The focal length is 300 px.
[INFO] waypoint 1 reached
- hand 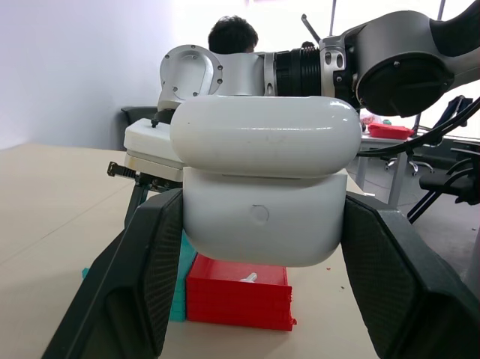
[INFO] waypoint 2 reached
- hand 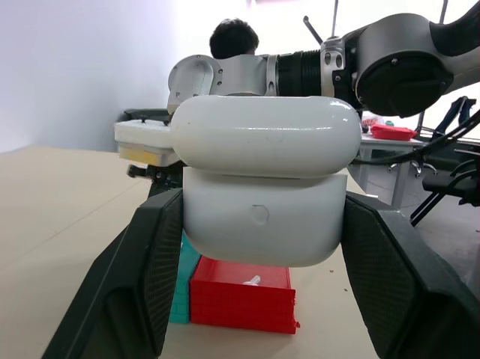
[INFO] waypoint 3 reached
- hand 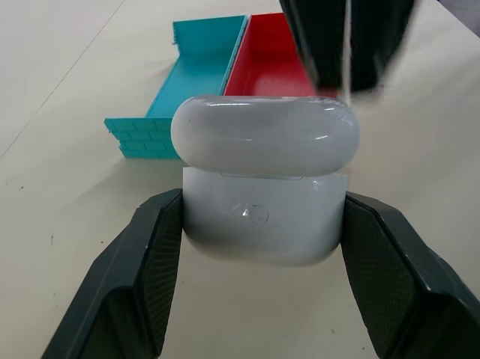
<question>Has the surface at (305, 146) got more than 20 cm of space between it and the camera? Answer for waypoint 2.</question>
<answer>No</answer>
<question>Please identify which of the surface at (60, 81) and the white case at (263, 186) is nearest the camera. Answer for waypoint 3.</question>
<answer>The white case at (263, 186) is nearer.</answer>
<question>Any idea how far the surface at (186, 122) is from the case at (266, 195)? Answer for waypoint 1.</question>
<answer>3.1 cm or so.</answer>
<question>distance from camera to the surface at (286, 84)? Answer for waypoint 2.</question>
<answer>Estimated at 25.9 cm.</answer>
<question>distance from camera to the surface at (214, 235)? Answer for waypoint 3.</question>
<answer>The camera is 8.6 cm from the surface at (214, 235).</answer>
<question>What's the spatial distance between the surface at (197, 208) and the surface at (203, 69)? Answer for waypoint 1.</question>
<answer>The distance is about 19.2 cm.</answer>
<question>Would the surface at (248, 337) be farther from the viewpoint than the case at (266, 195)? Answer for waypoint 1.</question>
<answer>Yes</answer>
